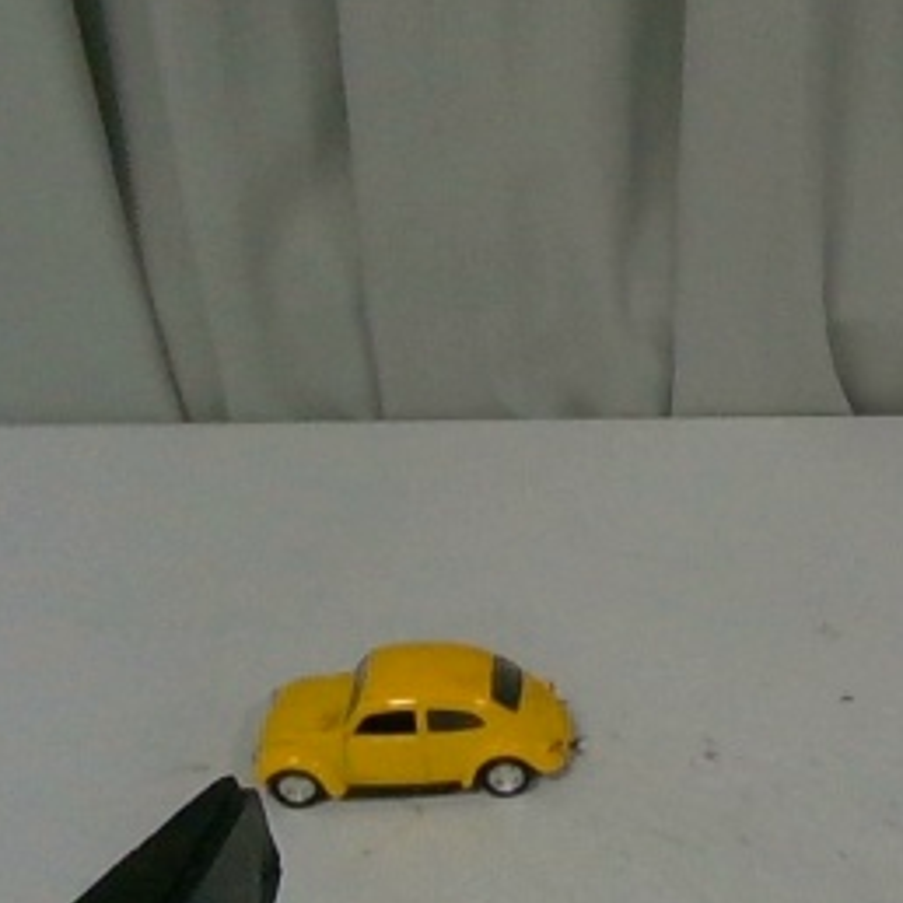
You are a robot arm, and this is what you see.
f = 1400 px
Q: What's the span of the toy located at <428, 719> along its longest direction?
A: 3.8 inches
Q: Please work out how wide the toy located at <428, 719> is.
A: 1.8 inches
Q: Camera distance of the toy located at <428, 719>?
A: 17.1 inches
